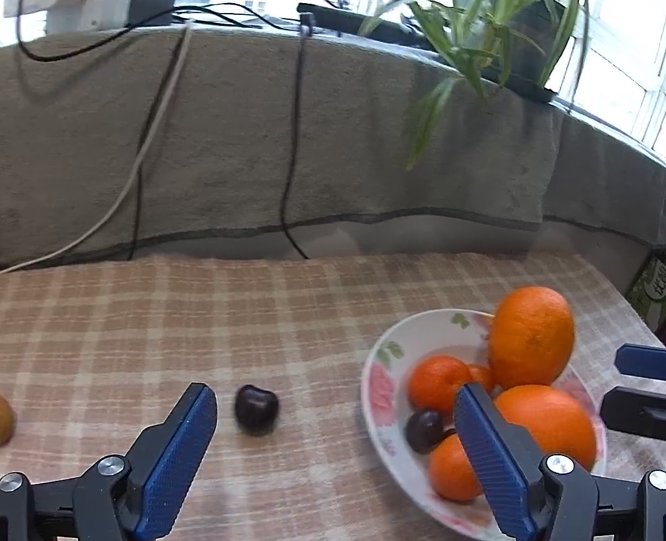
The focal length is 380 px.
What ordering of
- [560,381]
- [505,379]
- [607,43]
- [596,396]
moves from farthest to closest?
[607,43], [596,396], [560,381], [505,379]

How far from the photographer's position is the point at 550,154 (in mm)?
364

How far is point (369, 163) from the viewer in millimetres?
344

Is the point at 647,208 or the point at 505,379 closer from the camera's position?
the point at 505,379

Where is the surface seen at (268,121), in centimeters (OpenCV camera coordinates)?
(-5.3, -12.2, 29.3)

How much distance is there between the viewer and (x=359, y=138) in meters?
0.325

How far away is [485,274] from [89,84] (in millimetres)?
422

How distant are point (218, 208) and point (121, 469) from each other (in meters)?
0.283

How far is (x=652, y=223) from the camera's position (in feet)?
1.753

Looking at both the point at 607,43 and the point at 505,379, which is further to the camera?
the point at 607,43

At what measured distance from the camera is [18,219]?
0.858ft

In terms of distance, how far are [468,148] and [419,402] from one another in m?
0.263

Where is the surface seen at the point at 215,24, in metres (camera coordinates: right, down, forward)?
(-0.091, -0.192, 0.242)

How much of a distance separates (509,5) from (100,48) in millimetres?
293

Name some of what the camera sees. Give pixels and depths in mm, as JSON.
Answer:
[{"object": "potted spider plant", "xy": [504, 17], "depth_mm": 204}, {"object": "grey towel-covered ledge", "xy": [231, 147], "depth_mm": 298}, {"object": "flowered plate", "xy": [383, 365], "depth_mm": 232}, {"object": "loose dark cherry", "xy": [256, 409], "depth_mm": 200}]

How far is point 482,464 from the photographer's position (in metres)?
0.084

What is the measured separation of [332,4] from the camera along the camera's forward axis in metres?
0.376

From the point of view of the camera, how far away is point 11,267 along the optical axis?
0.280 m
